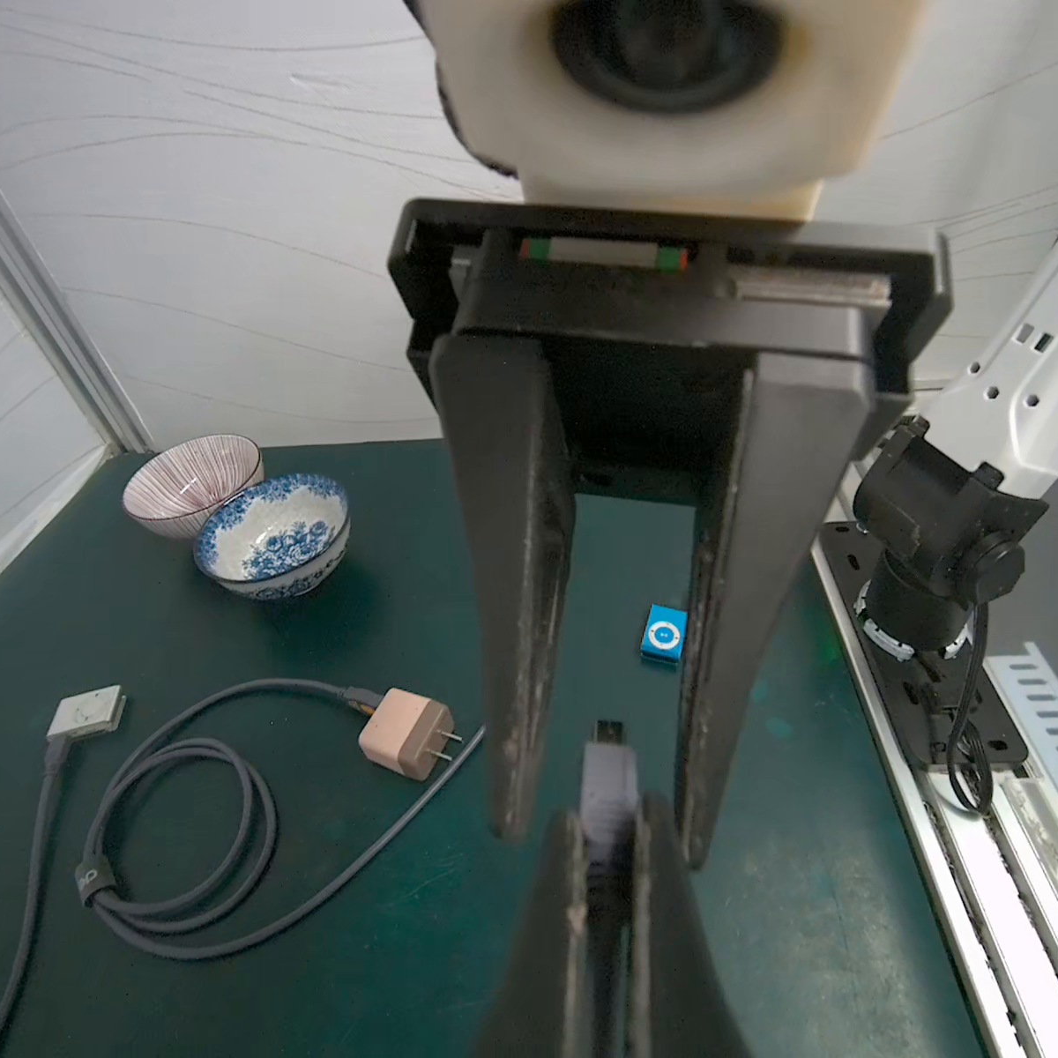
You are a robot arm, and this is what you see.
### The loose pink charger seen at 408,732 width? Answer in mm. Digits only.
53

### Checking: how far is the striped pink bowl seen at 190,480 from my camera right now? Answer in mm. Digits only.
556

### Please estimate how far the blue-patterned bowl seen at 272,537 lies from the loose pink charger seen at 408,732. Answer in mm. Digits only.
244

### The loose pink charger seen at 408,732 is how far from the camera? Answer in mm. Digits only.
371

### Quick one: depth of the blue-patterned bowl seen at 272,537? Answer in mm. Digits only.
520

